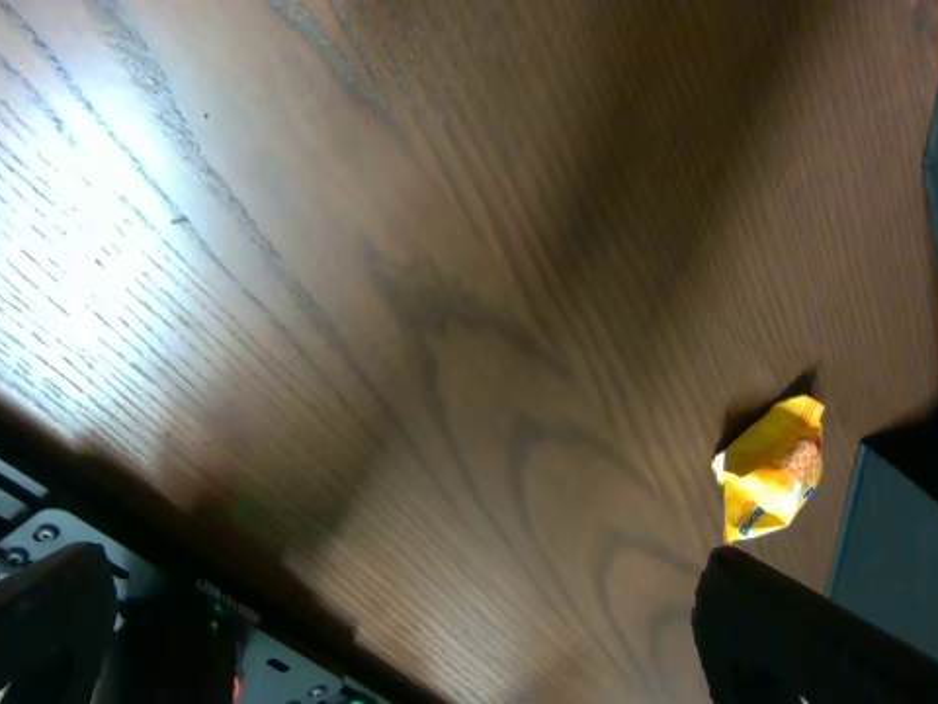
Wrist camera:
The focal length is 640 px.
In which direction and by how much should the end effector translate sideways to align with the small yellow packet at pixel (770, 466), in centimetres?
right: 18.3 cm

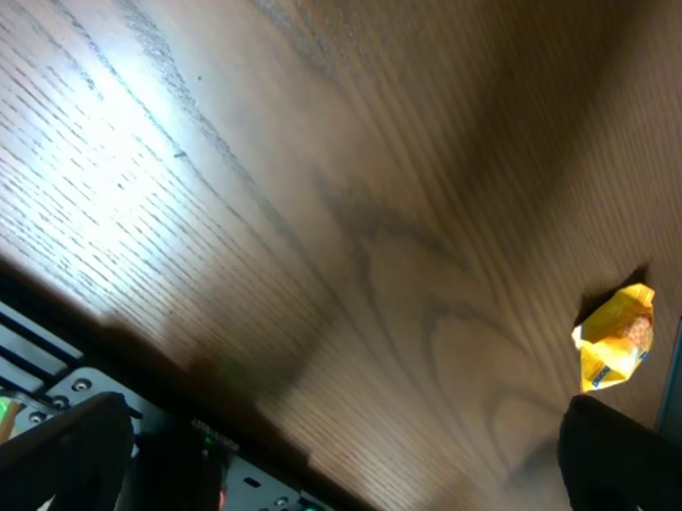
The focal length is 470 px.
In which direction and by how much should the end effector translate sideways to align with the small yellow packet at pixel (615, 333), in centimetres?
right: 18.4 cm

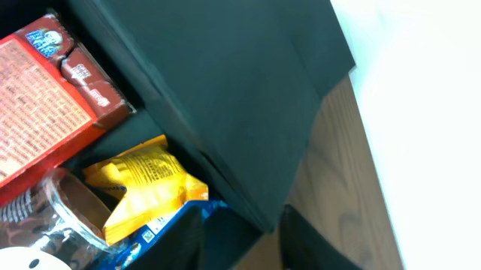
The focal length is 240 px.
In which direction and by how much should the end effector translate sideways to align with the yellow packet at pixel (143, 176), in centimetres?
left: 6.1 cm

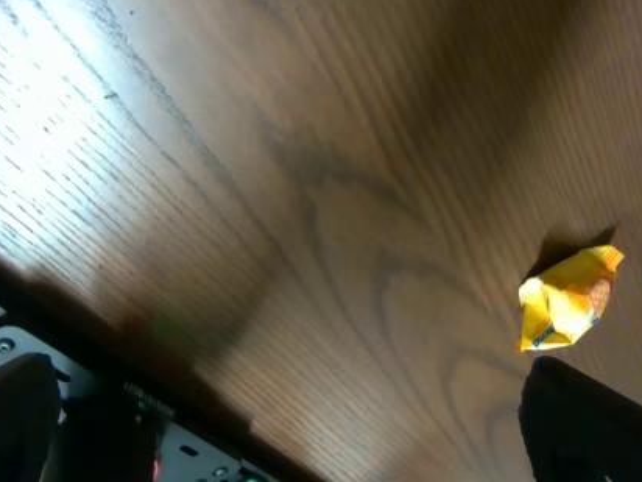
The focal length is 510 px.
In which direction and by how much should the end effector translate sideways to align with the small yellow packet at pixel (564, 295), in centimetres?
right: 18.1 cm

